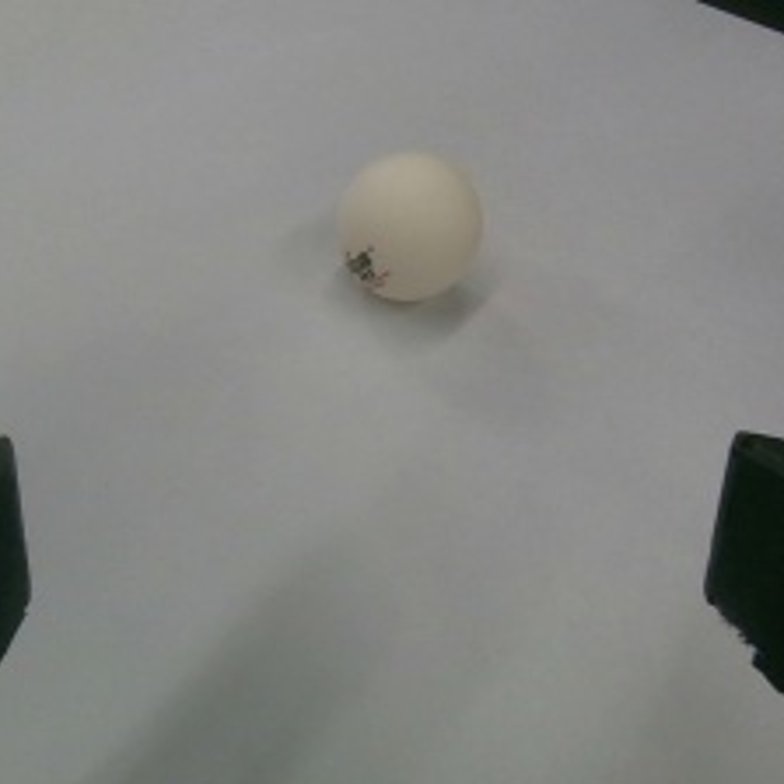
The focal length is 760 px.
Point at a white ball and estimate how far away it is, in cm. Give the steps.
Location: (411, 204)
Edge pixels: (411, 155), (411, 299)
Size in pixels = 299 - 155 = 144 px
Actual size: about 3.7 cm
Depth = focal length * actual size / size in pixels = 760 * 3.7 / 144 = 19.5 cm
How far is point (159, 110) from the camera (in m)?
0.273
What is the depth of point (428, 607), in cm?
16.1
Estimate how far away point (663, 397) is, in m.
0.206
